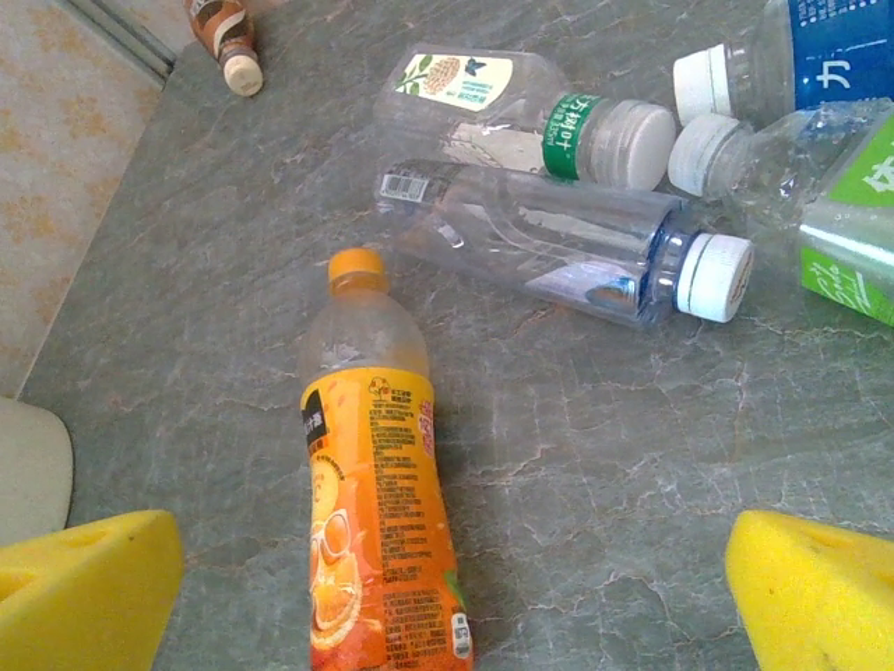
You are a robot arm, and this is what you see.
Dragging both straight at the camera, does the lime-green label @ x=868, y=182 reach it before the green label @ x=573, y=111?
yes
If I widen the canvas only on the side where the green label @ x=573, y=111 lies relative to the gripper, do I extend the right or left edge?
right
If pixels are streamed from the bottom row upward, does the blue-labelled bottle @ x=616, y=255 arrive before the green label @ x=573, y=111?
yes
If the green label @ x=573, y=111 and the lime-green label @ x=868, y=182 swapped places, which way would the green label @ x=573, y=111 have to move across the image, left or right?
right
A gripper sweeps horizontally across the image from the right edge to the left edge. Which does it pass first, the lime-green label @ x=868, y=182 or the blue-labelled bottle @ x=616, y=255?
the lime-green label
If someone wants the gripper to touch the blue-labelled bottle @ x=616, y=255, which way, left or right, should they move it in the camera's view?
right
